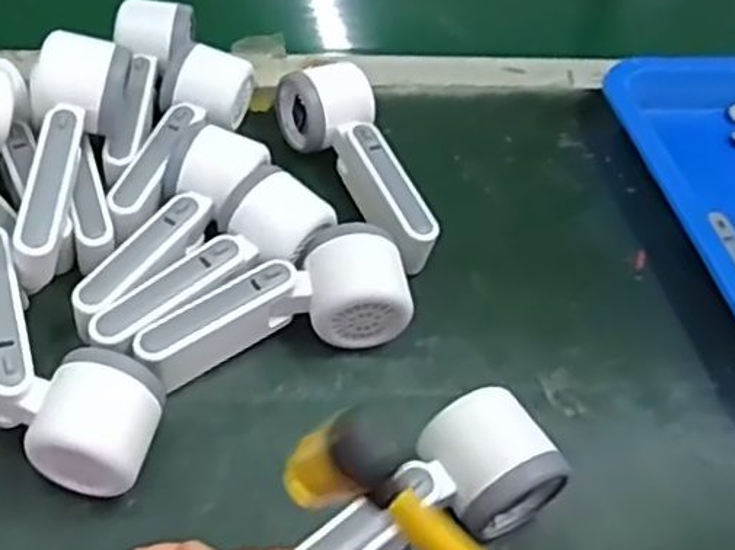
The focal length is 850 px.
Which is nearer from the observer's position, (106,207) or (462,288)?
(106,207)

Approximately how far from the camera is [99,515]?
0.427 metres

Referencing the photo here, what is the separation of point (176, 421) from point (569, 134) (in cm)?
38.7

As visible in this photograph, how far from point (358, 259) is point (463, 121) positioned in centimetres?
21.4

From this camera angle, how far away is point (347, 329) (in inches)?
19.53

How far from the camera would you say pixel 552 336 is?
0.558 meters

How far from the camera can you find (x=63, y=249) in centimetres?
48.8

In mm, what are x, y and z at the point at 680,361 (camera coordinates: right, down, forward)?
(185, 50, 560)

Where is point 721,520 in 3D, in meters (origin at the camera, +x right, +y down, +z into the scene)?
(0.180, 0.125, 0.496)

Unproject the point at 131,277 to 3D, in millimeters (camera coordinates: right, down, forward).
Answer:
(-135, 2, 474)

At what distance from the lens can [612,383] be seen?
54.2cm

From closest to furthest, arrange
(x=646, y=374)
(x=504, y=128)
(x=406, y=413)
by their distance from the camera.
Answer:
1. (x=406, y=413)
2. (x=646, y=374)
3. (x=504, y=128)

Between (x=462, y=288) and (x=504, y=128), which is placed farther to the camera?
(x=504, y=128)

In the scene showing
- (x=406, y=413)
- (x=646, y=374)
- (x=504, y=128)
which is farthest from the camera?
(x=504, y=128)

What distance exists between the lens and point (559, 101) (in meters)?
0.703

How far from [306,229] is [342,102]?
0.123m

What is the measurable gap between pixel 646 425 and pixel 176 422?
10.50 inches

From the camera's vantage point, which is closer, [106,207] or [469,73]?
[106,207]

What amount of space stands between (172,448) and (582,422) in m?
0.231

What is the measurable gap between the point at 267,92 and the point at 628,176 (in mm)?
272

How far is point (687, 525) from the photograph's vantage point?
488mm

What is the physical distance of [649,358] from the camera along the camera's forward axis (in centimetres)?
56.0

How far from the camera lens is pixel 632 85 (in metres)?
0.672
